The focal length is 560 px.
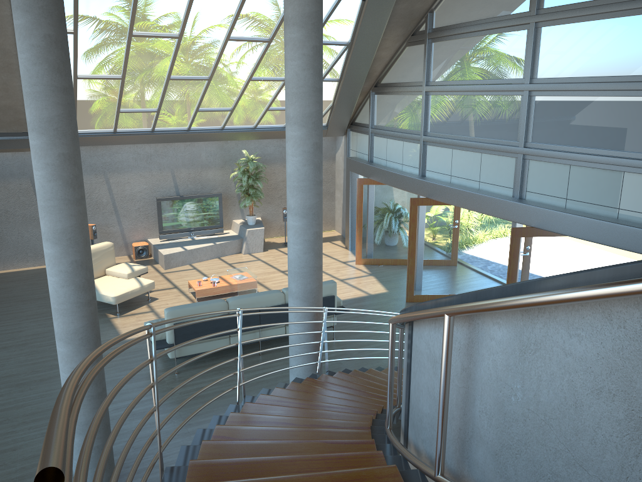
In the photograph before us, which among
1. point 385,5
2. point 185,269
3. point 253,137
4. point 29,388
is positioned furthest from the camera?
point 253,137

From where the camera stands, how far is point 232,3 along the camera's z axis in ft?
27.2

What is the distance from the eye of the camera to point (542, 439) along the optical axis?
1.76 metres

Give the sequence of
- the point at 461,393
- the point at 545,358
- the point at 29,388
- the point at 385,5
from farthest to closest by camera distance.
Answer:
the point at 385,5 > the point at 29,388 > the point at 461,393 > the point at 545,358

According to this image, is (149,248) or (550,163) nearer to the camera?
(550,163)

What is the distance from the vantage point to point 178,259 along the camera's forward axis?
12484mm

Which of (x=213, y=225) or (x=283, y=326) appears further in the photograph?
(x=213, y=225)

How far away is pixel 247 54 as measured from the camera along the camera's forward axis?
383 inches

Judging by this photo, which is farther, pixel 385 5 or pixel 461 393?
pixel 385 5

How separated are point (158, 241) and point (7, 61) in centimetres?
561

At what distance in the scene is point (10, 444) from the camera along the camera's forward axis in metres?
6.19

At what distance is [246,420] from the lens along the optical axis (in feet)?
12.3

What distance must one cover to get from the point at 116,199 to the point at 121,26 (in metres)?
5.53

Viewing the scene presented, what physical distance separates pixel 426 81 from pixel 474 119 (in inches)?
60.0

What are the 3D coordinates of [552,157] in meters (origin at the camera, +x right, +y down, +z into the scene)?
(3.14, -1.14, 7.56)

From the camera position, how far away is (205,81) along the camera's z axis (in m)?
10.4

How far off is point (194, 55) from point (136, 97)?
1662 mm

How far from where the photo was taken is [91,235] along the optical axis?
486 inches

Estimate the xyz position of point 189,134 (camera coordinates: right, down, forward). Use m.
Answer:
(-2.90, -2.33, 12.21)

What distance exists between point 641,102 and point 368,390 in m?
4.58

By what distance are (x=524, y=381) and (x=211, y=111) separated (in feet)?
34.7

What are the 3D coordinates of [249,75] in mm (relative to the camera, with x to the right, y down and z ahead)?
(-1352, -3112, 10472)

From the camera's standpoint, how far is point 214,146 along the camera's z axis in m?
13.7
